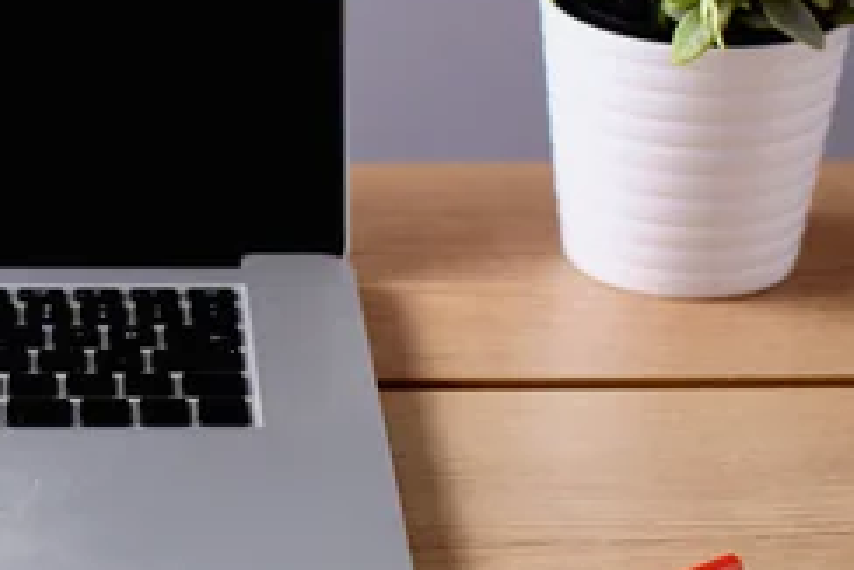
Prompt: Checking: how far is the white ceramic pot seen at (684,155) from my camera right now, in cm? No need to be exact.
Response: 123 cm

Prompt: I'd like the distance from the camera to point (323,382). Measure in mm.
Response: 1184 mm

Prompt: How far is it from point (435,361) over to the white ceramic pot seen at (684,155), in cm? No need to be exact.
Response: 11 cm

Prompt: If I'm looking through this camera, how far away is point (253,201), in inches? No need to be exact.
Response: 50 in

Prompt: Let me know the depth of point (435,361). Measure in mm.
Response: 1228 mm

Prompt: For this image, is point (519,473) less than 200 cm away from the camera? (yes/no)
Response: yes

